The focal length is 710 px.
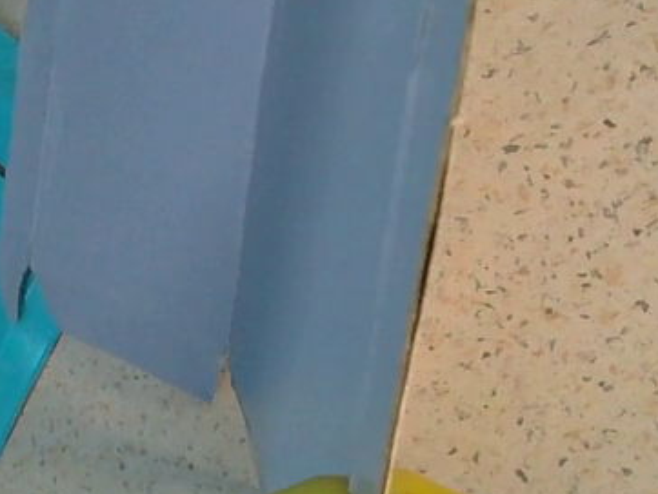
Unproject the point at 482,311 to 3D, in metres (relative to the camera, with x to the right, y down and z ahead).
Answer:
(0.047, 0.020, 0.214)

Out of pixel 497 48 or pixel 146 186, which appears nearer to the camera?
pixel 497 48

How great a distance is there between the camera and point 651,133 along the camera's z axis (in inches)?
7.63

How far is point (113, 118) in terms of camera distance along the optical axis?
0.290 metres

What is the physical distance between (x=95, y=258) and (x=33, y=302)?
5.1cm

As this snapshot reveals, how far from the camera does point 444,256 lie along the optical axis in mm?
224

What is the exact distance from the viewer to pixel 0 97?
0.340 m

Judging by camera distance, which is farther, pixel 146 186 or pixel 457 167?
pixel 146 186

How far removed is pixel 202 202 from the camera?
0.859 feet

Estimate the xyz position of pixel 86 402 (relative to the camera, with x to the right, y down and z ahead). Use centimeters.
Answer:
(-10.5, 6.7, 30.8)

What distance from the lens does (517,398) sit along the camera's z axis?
204 mm

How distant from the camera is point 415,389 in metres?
0.223

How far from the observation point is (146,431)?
285 mm

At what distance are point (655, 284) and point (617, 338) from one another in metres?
0.018

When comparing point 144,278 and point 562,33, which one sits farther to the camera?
point 144,278

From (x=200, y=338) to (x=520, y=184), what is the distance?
0.430ft

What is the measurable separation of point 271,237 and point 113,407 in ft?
0.426

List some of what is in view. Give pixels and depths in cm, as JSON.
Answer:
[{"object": "paper box", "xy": [239, 148], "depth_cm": 25.0}]
